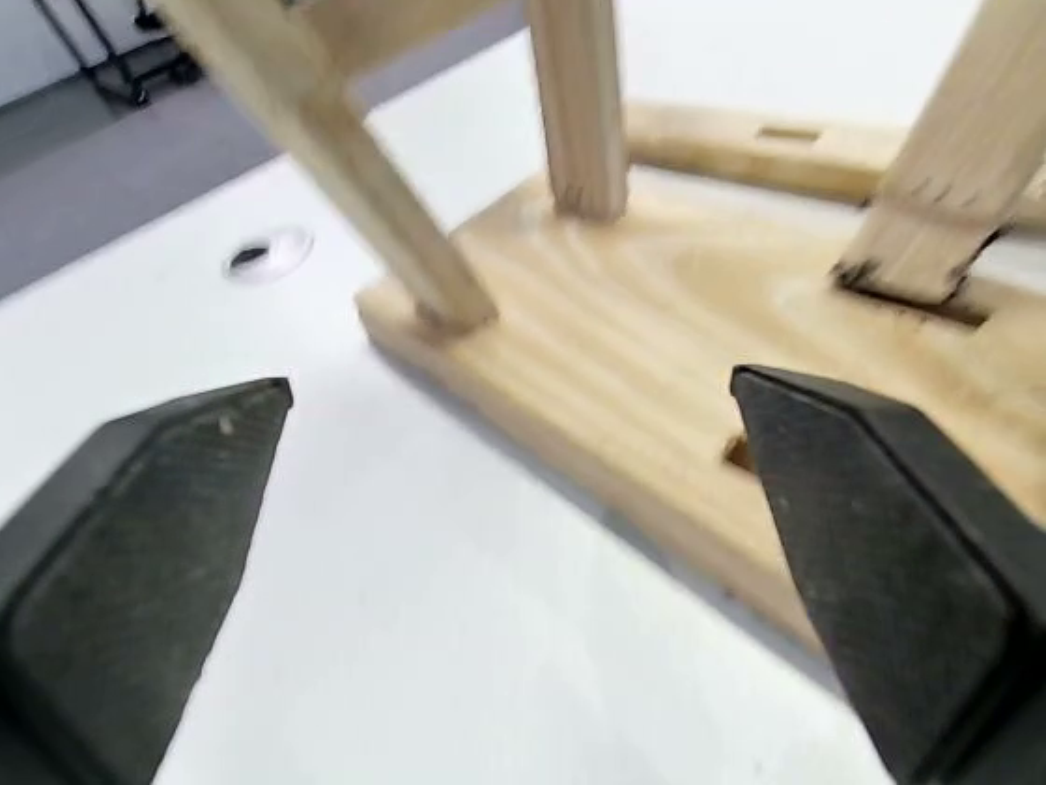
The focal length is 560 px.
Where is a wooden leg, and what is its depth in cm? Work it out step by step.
Pixel: (570, 10)
Edge pixels: (536, 57), (616, 51)
Apparent span = √((616 - 536)² + (57 - 51)²) = 80 px
Actual span ≈ 3.3 cm
Distance from the camera = focal length · actual span / apparent span = 560 · 3.3 / 80 = 23.1 cm
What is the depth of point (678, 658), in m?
0.157
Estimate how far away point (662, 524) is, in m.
0.175
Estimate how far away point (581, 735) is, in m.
0.150
